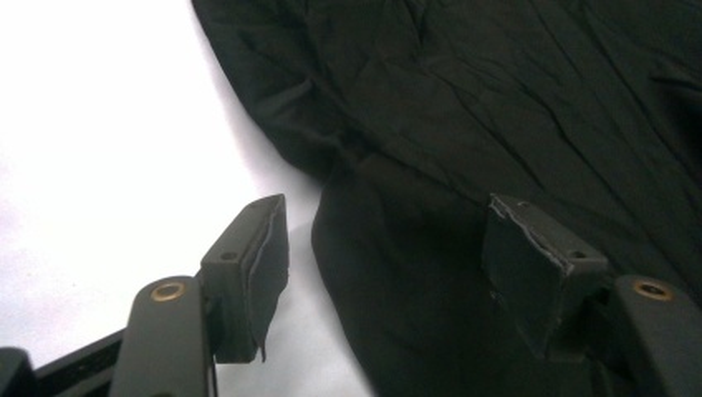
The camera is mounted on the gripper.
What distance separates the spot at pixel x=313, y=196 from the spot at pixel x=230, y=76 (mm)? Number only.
57
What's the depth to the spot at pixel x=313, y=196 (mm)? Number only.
116
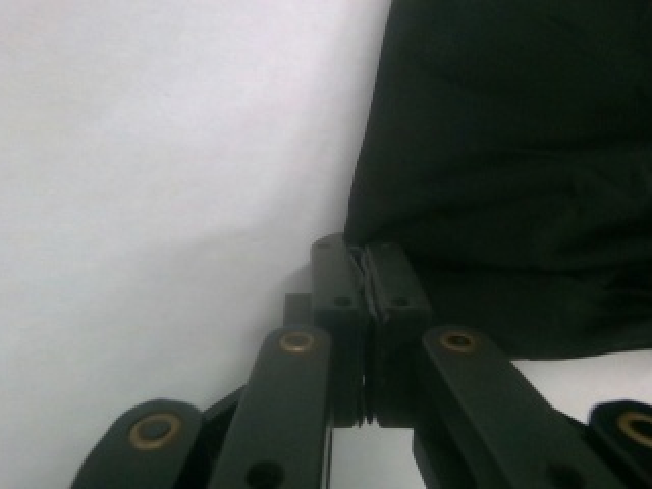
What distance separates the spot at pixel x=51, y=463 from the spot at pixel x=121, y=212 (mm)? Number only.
55
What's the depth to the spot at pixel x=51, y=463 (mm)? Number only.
89
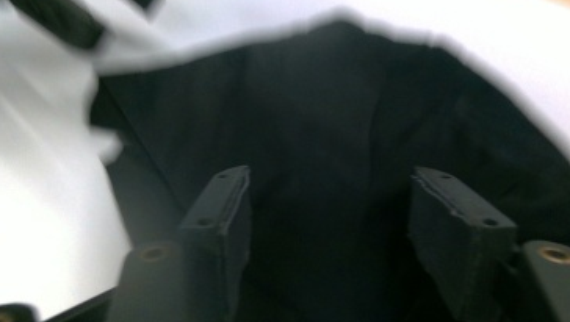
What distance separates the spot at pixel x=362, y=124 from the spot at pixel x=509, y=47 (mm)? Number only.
155
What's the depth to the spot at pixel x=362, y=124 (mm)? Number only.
207
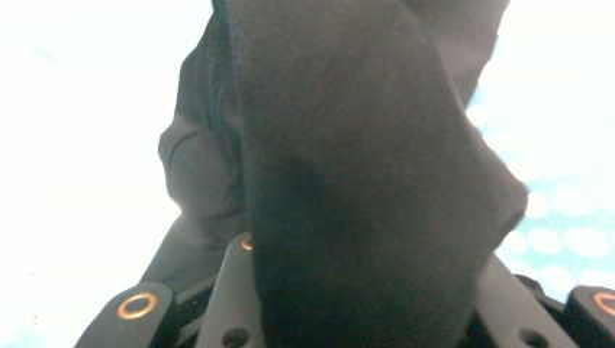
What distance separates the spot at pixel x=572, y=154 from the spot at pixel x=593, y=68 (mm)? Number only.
63
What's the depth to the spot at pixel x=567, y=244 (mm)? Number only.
175
